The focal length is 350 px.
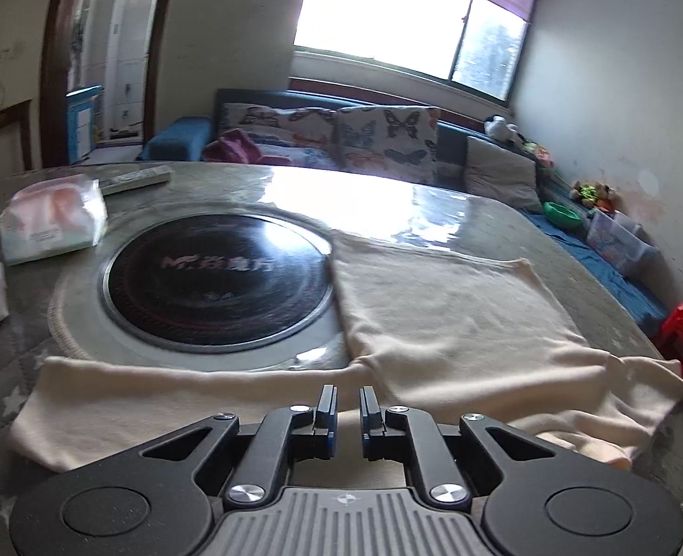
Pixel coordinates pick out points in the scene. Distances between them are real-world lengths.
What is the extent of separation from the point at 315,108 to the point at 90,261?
5.540 feet

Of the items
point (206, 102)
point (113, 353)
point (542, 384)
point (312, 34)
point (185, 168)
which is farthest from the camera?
point (312, 34)

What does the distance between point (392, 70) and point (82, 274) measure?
2711 millimetres

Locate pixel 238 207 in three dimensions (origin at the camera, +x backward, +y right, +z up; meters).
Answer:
(-0.440, -0.136, 0.095)

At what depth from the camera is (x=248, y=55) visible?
161.7cm

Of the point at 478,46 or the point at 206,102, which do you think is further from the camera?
the point at 478,46

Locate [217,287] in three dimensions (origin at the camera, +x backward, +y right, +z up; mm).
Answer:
(-296, -111, -7)

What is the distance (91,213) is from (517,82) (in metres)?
3.466

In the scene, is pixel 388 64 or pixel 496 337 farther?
pixel 388 64

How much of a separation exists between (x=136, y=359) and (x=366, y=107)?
1.859 metres

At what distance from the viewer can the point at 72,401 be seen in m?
0.165

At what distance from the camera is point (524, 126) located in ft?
8.447

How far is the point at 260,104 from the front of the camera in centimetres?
169.2

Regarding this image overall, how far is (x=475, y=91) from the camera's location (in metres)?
2.620

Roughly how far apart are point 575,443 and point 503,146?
7.735 ft

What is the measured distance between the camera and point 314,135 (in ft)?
5.682

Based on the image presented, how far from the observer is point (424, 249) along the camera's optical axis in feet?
1.381

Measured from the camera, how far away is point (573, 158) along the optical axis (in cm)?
209.1

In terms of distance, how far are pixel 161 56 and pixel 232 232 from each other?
1.857m

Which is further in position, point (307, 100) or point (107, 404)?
point (307, 100)

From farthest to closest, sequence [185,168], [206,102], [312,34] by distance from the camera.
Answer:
[312,34], [206,102], [185,168]

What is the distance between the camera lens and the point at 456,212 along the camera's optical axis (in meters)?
0.593

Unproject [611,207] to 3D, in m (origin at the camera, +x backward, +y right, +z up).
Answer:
(-1.770, 1.789, 0.527)
